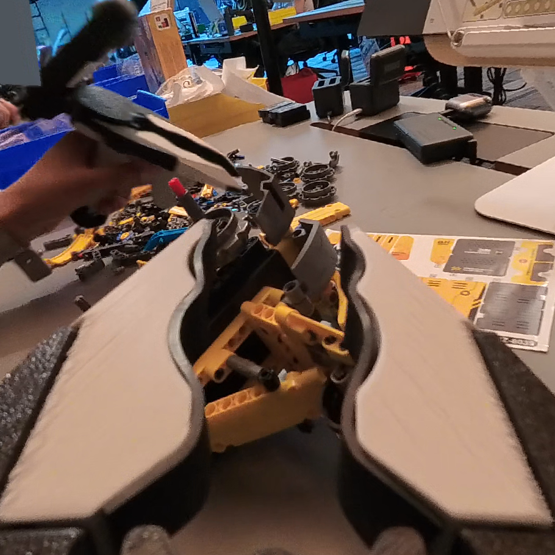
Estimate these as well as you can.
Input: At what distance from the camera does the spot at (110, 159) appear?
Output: 42.7 centimetres
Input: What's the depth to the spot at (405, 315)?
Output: 9.7 centimetres
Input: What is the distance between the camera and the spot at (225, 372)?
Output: 22.4 centimetres
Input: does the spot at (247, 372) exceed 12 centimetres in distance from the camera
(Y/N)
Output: Y
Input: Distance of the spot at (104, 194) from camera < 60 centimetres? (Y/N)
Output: Y
